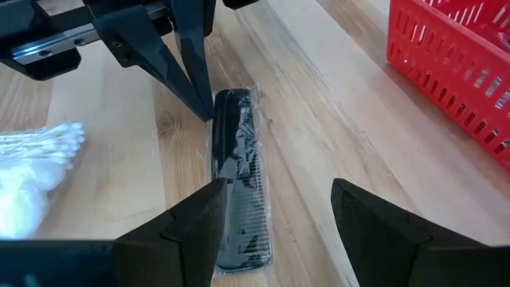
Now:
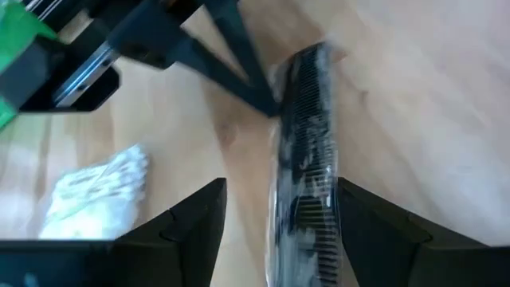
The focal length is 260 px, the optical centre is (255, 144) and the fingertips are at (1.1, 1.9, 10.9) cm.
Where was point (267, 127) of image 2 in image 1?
[202, 128]
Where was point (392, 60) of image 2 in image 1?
[290, 105]
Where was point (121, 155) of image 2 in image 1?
[61, 127]
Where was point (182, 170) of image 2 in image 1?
[116, 152]
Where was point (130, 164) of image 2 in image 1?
[67, 136]
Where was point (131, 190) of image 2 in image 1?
[65, 156]
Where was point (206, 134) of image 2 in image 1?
[148, 127]
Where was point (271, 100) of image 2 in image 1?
[210, 109]
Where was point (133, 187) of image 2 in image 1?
[66, 155]
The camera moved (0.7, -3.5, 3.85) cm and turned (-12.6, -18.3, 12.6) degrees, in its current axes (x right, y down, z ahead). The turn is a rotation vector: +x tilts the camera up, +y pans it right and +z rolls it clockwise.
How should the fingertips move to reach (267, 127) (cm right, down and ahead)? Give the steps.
In image 1: (202, 128)
Lens distortion: small
Corrected for the turn = (202, 128) rotated by (12.6, 18.3, -12.6) degrees = (276, 73)
Parallax in y = 73 − 127 = -54 px
Pixels from centre = 73 − 144 = -71 px
Depth = (focal length × move down − pixels from centre × move ahead) / parallax = (260 × (-3.5) − (-71) × 3.85) / (-54) = (-910 − (-273.35)) / (-54) = -636.65 / (-54) = 11.8 cm
Right of the camera = (x − centre x) × depth / focal length = (267 − 255) × 11.8 / 260 = 0.5 cm
Down from the camera = (y − centre y) × depth / focal length = (127 − 144) × 11.8 / 260 = -0.8 cm
Offset = (right, down, depth) − fingertips = (0.5, -0.8, 11.8) − (1.1, 1.9, 10.9) = (-0.6, -2.7, 0.9) cm
Between the fingers? no
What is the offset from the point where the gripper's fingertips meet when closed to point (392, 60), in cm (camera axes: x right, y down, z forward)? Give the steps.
In image 1: (290, 105)
Lens distortion: small
Corrected for the turn = (290, 105) rotated by (12.6, 18.3, -12.6) degrees = (368, 18)
Parallax in y = 18 − 60 = -42 px
Pixels from centre = 18 − 144 = -126 px
Depth = (focal length × move down − pixels from centre × move ahead) / parallax = (260 × (-3.5) − (-126) × 3.85) / (-42) = (-910 − (-485.1)) / (-42) = -424.9 / (-42) = 10.1 cm
Right of the camera = (x − centre x) × depth / focal length = (392 − 255) × 10.1 / 260 = 5.3 cm
Down from the camera = (y − centre y) × depth / focal length = (60 − 144) × 10.1 / 260 = -3.3 cm
Offset = (right, down, depth) − fingertips = (5.3, -3.3, 10.1) − (1.1, 1.9, 10.9) = (4.2, -5.2, -0.8) cm
Between the fingers? no
